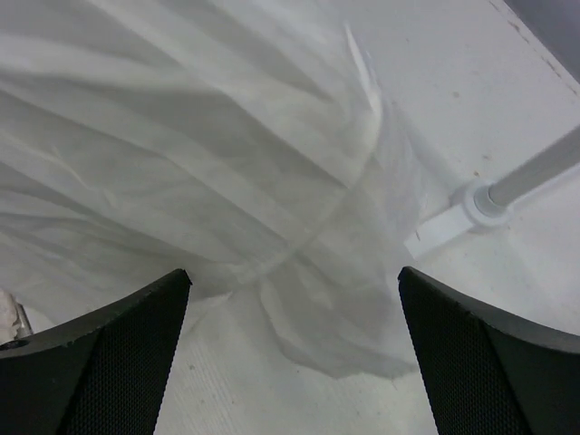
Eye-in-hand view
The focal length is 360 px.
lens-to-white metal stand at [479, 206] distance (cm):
36.9
